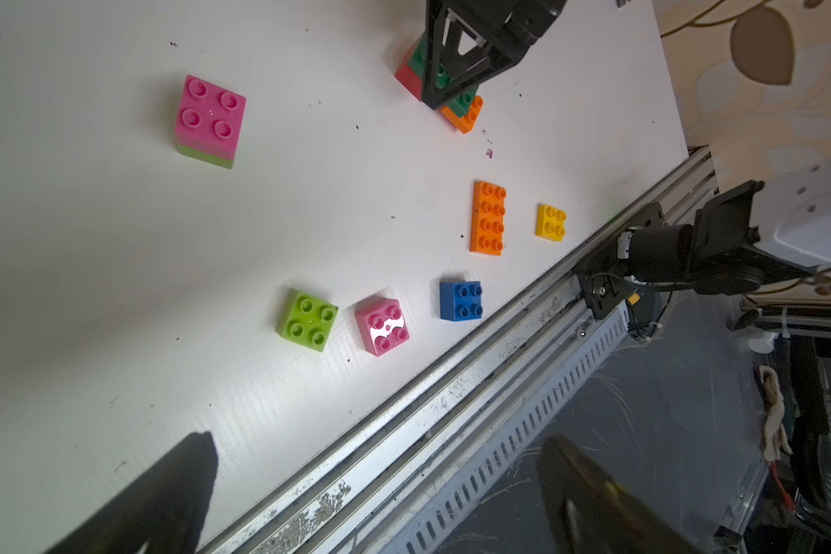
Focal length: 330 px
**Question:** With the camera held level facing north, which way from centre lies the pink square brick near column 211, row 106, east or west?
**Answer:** west

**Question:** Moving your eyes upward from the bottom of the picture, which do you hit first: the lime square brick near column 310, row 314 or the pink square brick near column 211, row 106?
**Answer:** the lime square brick

